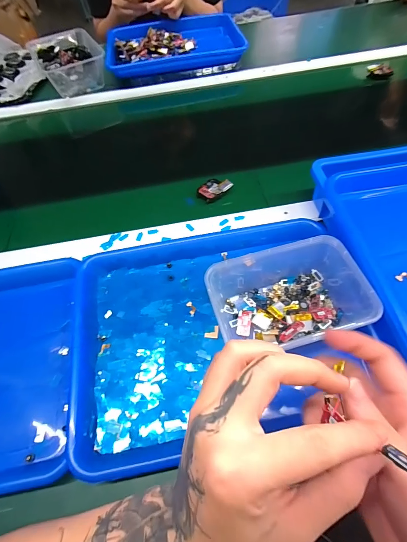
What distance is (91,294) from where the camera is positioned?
36.8cm

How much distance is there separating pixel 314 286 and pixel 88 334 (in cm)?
27.8

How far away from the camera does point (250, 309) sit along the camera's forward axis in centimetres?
34.6

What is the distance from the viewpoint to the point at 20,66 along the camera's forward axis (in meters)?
0.744

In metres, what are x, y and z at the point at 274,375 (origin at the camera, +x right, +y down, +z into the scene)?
(0.036, 0.054, 0.147)

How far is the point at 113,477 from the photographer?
25.6 centimetres

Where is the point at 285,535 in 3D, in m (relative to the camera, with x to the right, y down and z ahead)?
(0.038, 0.123, 0.133)

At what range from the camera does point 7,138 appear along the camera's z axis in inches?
29.47

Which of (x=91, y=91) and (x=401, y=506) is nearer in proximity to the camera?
(x=401, y=506)

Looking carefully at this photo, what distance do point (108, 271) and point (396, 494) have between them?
34.9 centimetres

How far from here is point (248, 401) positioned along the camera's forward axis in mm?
145

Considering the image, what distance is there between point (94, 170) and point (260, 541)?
119.3 cm

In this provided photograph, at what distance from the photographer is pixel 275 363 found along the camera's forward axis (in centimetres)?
14.7

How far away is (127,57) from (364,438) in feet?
2.721

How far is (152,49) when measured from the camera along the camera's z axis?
0.685m

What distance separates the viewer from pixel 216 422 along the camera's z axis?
14.4 cm

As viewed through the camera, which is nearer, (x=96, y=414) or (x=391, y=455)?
(x=391, y=455)

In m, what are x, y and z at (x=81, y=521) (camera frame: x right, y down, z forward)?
(-0.082, 0.168, 0.192)

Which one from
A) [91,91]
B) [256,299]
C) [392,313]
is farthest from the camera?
[91,91]

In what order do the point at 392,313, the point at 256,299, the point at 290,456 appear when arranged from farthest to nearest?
the point at 256,299
the point at 392,313
the point at 290,456

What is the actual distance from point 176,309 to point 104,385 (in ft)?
0.379

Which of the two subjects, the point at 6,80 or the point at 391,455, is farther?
the point at 6,80

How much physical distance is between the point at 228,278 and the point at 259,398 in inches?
9.36
